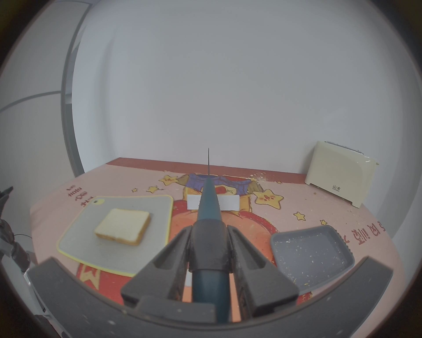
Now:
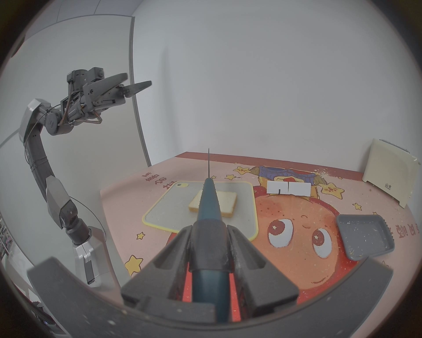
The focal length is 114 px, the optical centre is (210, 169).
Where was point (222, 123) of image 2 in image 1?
[154, 125]
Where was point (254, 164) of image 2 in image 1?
[184, 172]
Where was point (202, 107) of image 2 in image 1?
[134, 106]
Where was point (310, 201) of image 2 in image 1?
[240, 216]
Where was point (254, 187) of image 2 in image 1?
[175, 201]
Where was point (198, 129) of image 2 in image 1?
[130, 131]
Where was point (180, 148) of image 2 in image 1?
[113, 153]
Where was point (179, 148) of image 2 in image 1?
[113, 153]
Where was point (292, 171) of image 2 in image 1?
[225, 178]
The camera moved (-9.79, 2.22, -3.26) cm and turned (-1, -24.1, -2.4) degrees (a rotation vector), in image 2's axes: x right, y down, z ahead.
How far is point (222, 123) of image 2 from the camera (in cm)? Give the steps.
In image 1: (154, 125)
Lens distortion: too large to triangulate
Depth by eye: about 57.5 cm
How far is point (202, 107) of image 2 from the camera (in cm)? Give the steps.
In image 1: (134, 106)
Lens distortion: too large to triangulate
Depth by eye: about 60.7 cm
